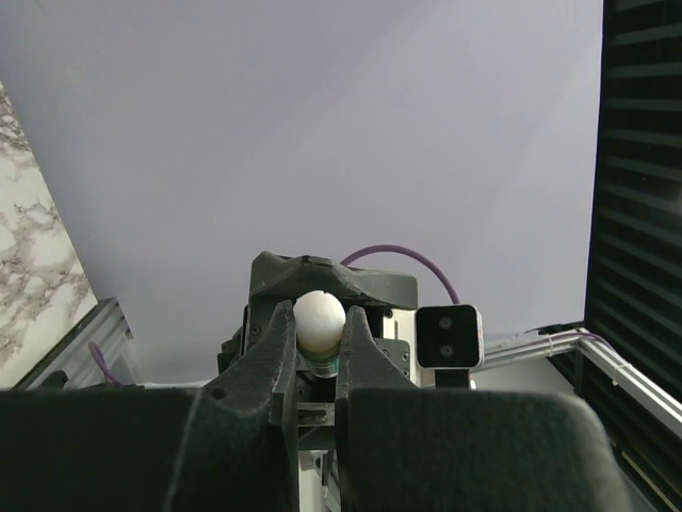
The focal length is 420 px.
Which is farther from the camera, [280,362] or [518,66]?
[518,66]

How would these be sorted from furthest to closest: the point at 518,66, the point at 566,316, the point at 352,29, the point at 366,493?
the point at 566,316 > the point at 518,66 > the point at 352,29 > the point at 366,493

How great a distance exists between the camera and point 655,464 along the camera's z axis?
8.566 ft

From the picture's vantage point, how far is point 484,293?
2.854 ft

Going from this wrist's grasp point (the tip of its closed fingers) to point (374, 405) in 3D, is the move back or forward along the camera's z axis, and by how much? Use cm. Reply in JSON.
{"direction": "back", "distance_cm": 11.7}

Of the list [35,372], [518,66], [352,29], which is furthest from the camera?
[518,66]

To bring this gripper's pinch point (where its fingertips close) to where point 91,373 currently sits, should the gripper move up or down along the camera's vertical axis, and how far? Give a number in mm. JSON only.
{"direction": "down", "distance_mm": 164}

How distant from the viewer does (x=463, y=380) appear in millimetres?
268

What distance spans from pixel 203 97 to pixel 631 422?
3265mm

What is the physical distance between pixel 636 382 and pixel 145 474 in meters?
0.96

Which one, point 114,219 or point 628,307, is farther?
point 628,307

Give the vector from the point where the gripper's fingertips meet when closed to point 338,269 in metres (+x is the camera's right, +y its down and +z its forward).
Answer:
(0.004, -0.015, 0.023)

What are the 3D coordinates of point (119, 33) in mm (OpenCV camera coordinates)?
(-343, -347, 630)

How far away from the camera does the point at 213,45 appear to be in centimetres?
64.9

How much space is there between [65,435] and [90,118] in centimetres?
78.5

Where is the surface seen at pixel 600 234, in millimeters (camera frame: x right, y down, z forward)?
(1801, -191, 2915)

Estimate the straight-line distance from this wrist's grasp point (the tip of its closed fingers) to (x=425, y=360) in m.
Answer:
0.15

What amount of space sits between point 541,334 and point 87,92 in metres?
0.98

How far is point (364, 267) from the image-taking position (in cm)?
82.0

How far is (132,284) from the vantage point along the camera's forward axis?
78.0 centimetres

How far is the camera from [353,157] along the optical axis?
737mm

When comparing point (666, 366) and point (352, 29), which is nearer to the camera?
point (352, 29)

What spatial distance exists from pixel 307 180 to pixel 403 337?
52.2cm

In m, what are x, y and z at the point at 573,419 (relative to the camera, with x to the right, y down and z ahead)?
(0.018, 0.012, 0.032)

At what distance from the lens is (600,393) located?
9.342 feet

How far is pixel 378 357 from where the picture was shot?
94 millimetres

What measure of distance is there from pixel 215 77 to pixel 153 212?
256 millimetres
